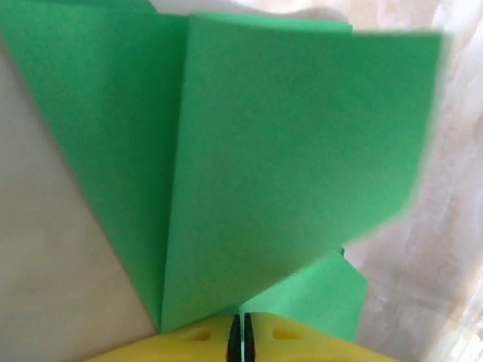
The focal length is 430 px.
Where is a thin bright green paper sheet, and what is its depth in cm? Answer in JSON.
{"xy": [233, 145], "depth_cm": 6.9}
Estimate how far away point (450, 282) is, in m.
0.182
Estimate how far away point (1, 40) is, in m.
0.054
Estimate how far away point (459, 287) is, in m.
0.191
